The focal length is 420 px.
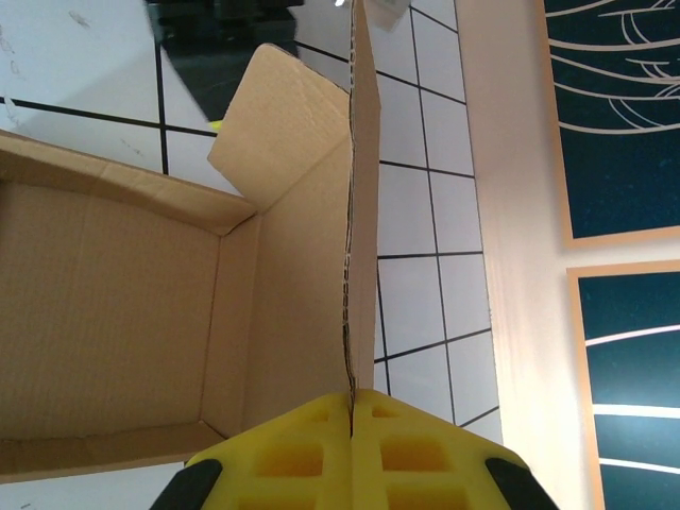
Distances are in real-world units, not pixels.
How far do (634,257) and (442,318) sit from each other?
203 millimetres

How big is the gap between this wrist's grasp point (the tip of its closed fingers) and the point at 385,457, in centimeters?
2.4

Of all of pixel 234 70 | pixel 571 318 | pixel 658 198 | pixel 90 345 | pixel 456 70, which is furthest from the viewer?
pixel 456 70

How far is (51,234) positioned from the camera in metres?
0.235

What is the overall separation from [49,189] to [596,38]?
1.710 feet

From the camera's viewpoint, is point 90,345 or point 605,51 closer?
point 90,345

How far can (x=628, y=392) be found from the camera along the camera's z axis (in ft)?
1.409

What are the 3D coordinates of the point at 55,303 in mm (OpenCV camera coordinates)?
(-159, 25, 233)

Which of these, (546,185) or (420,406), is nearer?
(420,406)

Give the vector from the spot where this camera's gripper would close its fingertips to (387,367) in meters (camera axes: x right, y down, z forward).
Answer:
(0.045, 0.072, 0.321)

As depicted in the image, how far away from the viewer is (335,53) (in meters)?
0.411

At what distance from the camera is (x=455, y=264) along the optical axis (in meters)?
0.506

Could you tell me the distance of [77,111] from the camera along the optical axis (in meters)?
0.259

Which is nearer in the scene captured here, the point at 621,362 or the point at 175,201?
the point at 175,201

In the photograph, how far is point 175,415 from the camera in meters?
0.266

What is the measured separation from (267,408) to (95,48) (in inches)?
9.91

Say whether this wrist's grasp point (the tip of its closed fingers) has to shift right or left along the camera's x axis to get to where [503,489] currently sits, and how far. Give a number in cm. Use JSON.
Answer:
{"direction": "right", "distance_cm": 2.0}

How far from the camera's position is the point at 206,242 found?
295mm

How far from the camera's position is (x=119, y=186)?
242mm

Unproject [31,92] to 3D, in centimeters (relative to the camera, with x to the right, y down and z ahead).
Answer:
(-18.2, -9.8, 24.5)

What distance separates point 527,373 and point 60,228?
49.8 centimetres

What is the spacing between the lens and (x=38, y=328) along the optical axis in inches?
8.91

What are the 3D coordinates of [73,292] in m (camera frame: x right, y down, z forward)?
(-0.153, 0.019, 0.239)

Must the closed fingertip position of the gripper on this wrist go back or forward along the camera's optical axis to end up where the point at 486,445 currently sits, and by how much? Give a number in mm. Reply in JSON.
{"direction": "back", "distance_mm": 27}

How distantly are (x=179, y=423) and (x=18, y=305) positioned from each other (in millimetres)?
115

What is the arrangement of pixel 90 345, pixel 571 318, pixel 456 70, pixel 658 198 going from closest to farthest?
1. pixel 90 345
2. pixel 658 198
3. pixel 571 318
4. pixel 456 70

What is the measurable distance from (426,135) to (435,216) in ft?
0.316
